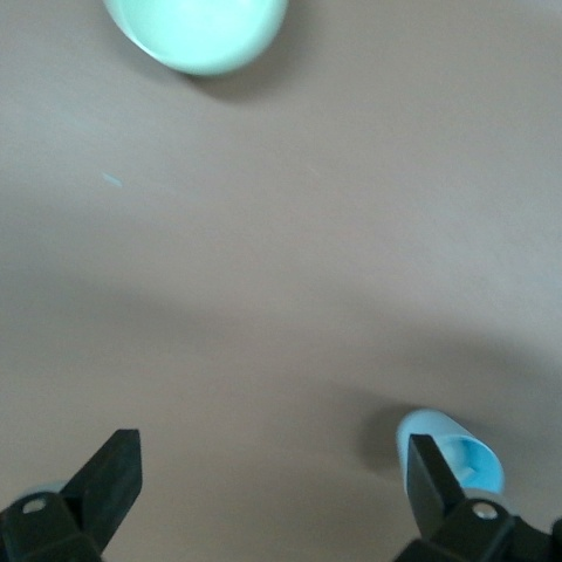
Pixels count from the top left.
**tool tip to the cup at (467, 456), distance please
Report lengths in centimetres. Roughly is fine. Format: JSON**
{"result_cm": 32}

